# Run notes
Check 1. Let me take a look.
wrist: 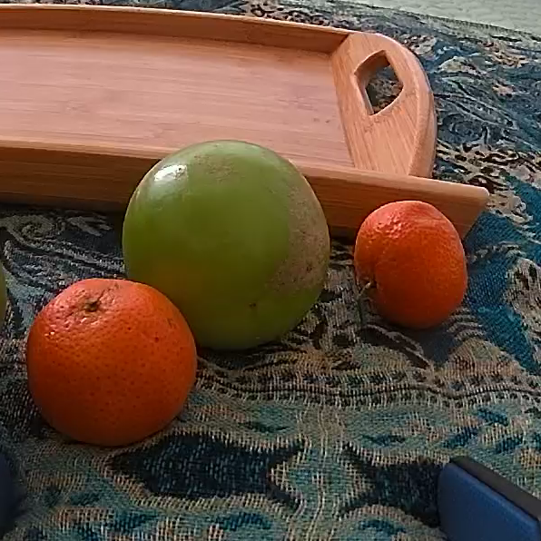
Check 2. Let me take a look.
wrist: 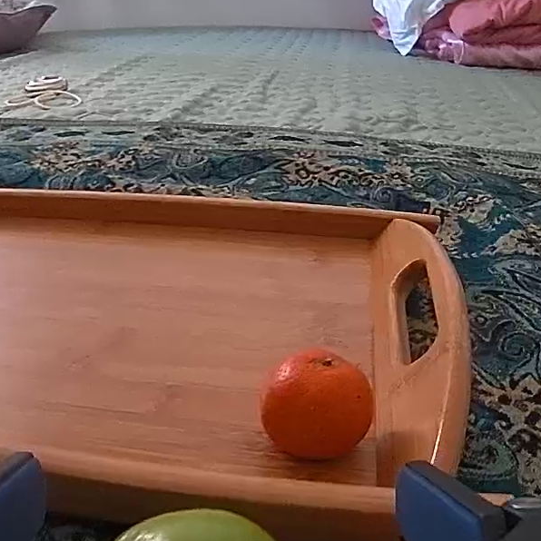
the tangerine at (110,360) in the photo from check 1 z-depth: 14.5 centimetres
